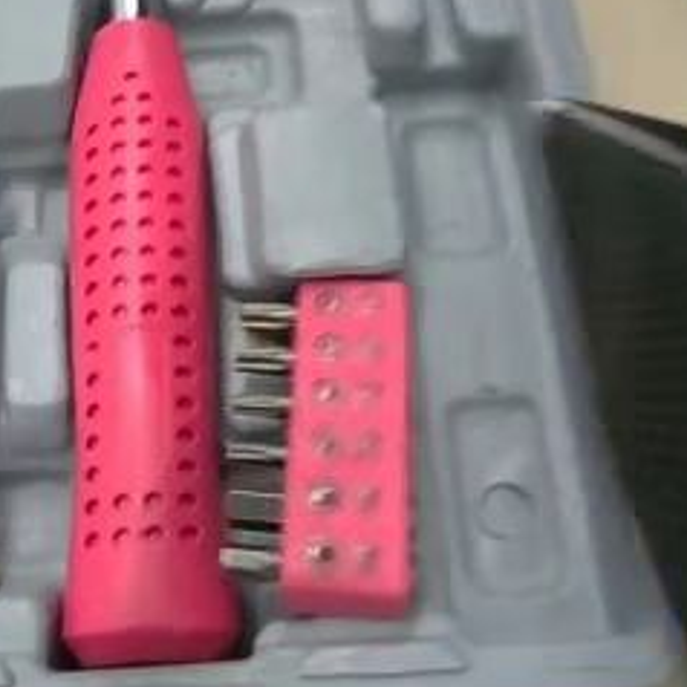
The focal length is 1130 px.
Can u tell how long the pink bit holder at 344,440 is
Report lengths in cm. Number only.
5
From the pink bit holder at 344,440, how far is the pink-handled hammer at 131,252? Report lengths in cm. Number only.
4
